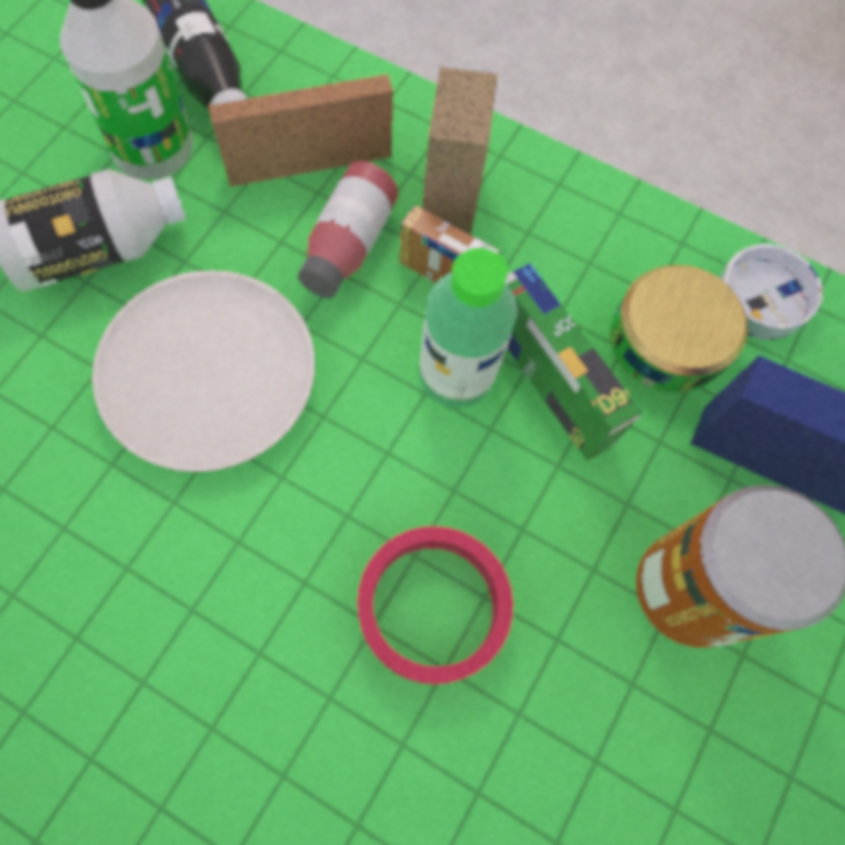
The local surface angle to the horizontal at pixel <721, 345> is 1 degree.
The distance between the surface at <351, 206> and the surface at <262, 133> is 8.6 cm.
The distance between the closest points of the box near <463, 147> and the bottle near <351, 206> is 1.9 cm.
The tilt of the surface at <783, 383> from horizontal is 0 degrees.
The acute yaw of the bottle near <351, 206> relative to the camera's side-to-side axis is 67 degrees.
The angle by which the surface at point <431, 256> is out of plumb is 0 degrees.
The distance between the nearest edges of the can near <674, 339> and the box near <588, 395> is 3.8 cm.
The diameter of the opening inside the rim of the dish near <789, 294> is 6.4 cm.
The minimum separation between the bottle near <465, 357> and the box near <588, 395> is 1.4 cm.
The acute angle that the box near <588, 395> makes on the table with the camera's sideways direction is 59 degrees.
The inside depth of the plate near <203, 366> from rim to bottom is 1.2 cm.
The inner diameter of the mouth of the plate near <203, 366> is 14.5 cm.
